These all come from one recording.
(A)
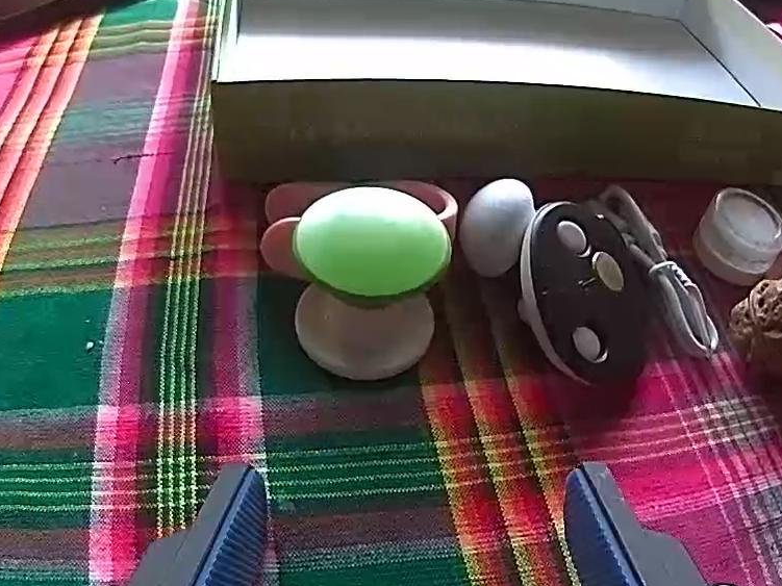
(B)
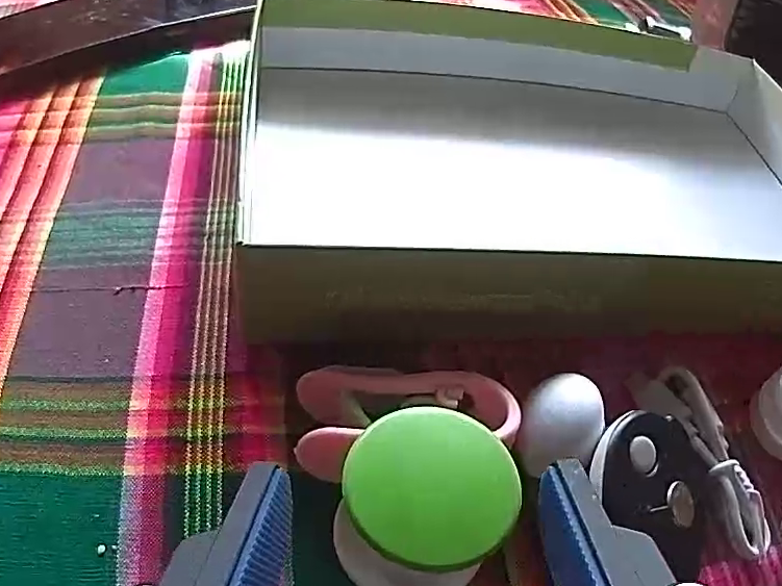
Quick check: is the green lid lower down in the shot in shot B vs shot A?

yes

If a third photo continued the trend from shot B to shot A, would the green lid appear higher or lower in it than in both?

higher

